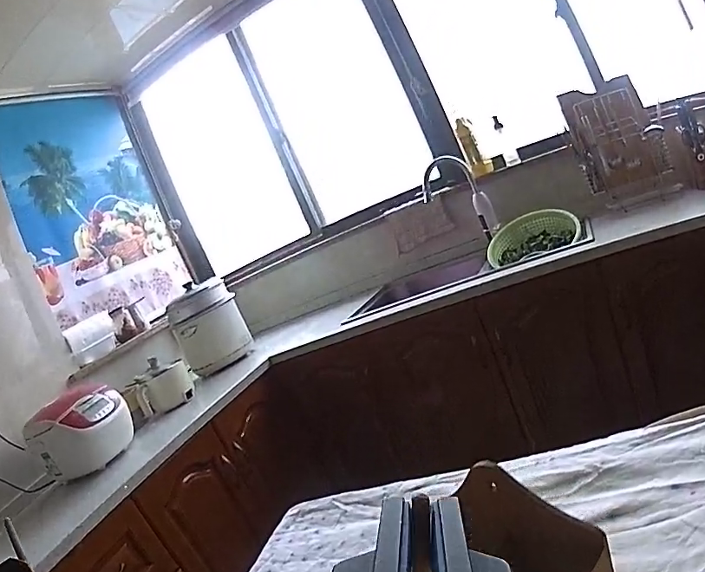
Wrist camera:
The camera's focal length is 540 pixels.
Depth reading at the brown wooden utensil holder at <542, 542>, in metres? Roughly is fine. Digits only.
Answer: 0.3
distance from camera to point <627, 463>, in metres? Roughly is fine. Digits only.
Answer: 0.5
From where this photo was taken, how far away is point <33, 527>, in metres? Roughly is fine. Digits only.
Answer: 1.1
